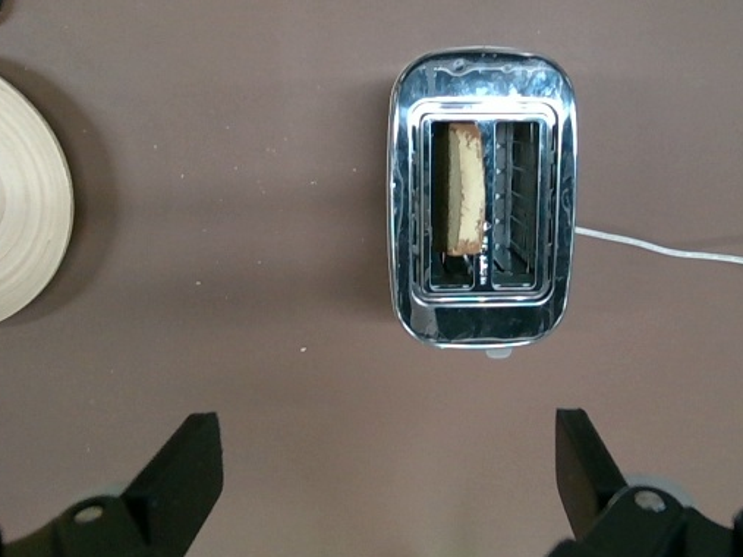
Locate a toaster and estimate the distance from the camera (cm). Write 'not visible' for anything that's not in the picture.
<484, 101>, 44.6 cm
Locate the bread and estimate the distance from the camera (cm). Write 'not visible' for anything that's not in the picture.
<463, 191>, 41.8 cm
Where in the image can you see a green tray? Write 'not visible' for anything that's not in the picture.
not visible
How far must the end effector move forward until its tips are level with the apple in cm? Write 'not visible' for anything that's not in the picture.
not visible
